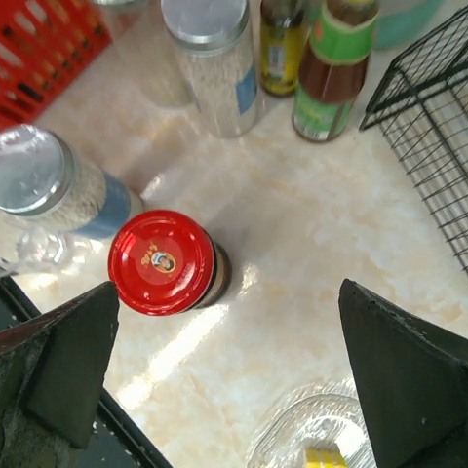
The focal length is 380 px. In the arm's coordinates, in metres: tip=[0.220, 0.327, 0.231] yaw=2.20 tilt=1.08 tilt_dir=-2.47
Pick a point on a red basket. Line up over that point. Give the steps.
Red basket: at (4, 56)
Spot straight below the gripper: (251, 306)
Offset right in the image ≈ -0.200 m
Offset up in the image ≈ 0.200 m
Image right, in the arm's axes = (cos(yaw), sin(yaw)) = (cos(2.20), sin(2.20)) = (-0.589, 0.808)
Image up, in the arm's axes = (-sin(yaw), cos(yaw)) = (-0.808, -0.589)
Move = offset right · image right + offset up · image up = -0.200 · (-0.589, 0.808) + 0.200 · (-0.808, -0.589) = (-0.044, -0.279) m
New position = tip + move = (0.220, 0.327) + (-0.044, -0.279) = (0.176, 0.048) m
Distance to move = √((-0.044)² + (-0.279)²) = 0.282 m
Lined up before moving (within 0.02 m)? 0.282 ≥ 0.02, so no
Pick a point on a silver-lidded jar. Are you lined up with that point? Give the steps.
Silver-lidded jar: at (35, 179)
Spot straight below the gripper: (251, 306)
Offset right in the image ≈ -0.126 m
Offset up in the image ≈ 0.070 m
Image right, in the arm's axes = (cos(yaw), sin(yaw)) = (cos(2.20), sin(2.20)) = (-0.589, 0.808)
Image up, in the arm's axes = (-sin(yaw), cos(yaw)) = (-0.808, -0.589)
Move = offset right · image right + offset up · image up = -0.126 · (-0.589, 0.808) + 0.070 · (-0.808, -0.589) = (0.018, -0.143) m
New position = tip + move = (0.220, 0.327) + (0.018, -0.143) = (0.238, 0.184) m
Distance to move = √(0.018² + (-0.143)²) = 0.144 m
Lined up (within 0.02 m)? 0.144 ≥ 0.02, so no
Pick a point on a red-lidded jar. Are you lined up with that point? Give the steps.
Red-lidded jar: at (167, 267)
Spot straight below the gripper: (251, 306)
Offset right in the image ≈ -0.046 m
Offset up in the image ≈ 0.019 m
Image right, in the arm's axes = (cos(yaw), sin(yaw)) = (cos(2.20), sin(2.20)) = (-0.589, 0.808)
Image up, in the arm's axes = (-sin(yaw), cos(yaw)) = (-0.808, -0.589)
Move = offset right · image right + offset up · image up = -0.046 · (-0.589, 0.808) + 0.019 · (-0.808, -0.589) = (0.012, -0.048) m
New position = tip + move = (0.220, 0.327) + (0.012, -0.048) = (0.232, 0.279) m
Distance to move = √(0.012² + (-0.048)²) = 0.049 m
Lined up (within 0.02 m)? 0.049 ≥ 0.02, so no
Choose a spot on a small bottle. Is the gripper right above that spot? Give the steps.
Small bottle: at (333, 63)
Spot straight below the gripper: (251, 306)
Offset right in the image ≈ 0.061 m
Offset up in the image ≈ 0.153 m
Image right, in the arm's axes = (cos(yaw), sin(yaw)) = (cos(2.20), sin(2.20)) = (-0.589, 0.808)
Image up, in the arm's axes = (-sin(yaw), cos(yaw)) = (-0.808, -0.589)
Move = offset right · image right + offset up · image up = 0.061 · (-0.589, 0.808) + 0.153 · (-0.808, -0.589) = (-0.160, -0.041) m
New position = tip + move = (0.220, 0.327) + (-0.160, -0.041) = (0.060, 0.286) m
Distance to move = √((-0.160)² + (-0.041)²) = 0.165 m
Lined up (within 0.02 m)? 0.165 ≥ 0.02, so no
